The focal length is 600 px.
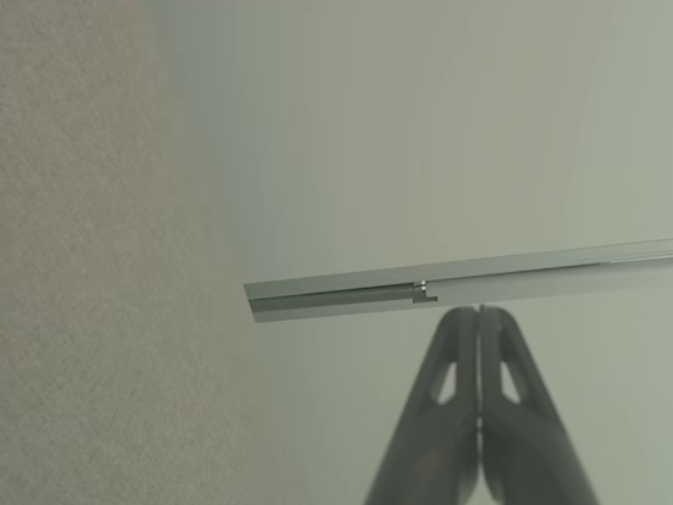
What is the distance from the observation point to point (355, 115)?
0.404m

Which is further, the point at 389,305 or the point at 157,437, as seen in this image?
the point at 389,305

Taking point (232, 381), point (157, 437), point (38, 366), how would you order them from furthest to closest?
point (232, 381), point (157, 437), point (38, 366)

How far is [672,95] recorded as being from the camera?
0.357 meters

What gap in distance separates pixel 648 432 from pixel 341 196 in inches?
13.78

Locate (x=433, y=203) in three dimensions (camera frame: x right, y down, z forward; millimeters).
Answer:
(68, -34, 424)

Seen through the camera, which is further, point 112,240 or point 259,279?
point 259,279

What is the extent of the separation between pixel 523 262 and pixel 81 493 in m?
0.307

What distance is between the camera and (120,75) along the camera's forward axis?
12.14 inches

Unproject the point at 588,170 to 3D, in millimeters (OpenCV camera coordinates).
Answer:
(172, -57, 391)

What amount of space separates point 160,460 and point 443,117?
0.251m

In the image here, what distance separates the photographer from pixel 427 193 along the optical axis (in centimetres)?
42.1

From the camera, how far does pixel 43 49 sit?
9.94 inches

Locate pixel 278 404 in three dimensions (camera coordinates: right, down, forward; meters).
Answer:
(-0.042, 0.120, 0.500)

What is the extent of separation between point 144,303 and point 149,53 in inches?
5.29

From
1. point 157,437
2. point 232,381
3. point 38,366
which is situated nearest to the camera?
point 38,366

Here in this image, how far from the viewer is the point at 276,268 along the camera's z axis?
1.541ft

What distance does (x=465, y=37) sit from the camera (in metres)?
0.362

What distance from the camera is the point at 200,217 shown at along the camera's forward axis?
38.6cm

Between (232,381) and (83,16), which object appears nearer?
(83,16)

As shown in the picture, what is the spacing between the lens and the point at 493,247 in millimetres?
432

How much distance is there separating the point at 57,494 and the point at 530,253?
1.041ft

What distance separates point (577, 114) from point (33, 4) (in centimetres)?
29.4
